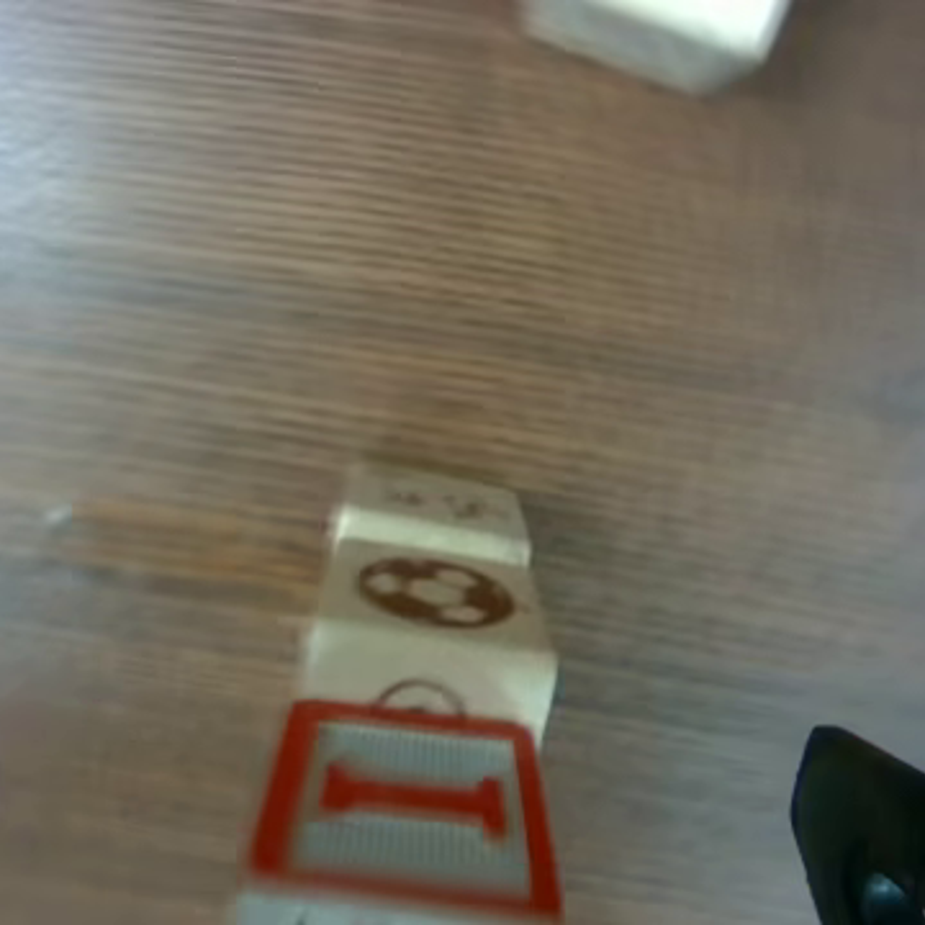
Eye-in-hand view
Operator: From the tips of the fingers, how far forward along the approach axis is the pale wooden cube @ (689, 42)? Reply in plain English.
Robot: Roughly 5.3 cm.
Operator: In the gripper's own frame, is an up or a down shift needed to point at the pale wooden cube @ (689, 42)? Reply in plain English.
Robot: It's up.
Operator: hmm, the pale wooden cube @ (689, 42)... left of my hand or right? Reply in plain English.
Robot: My answer: right.
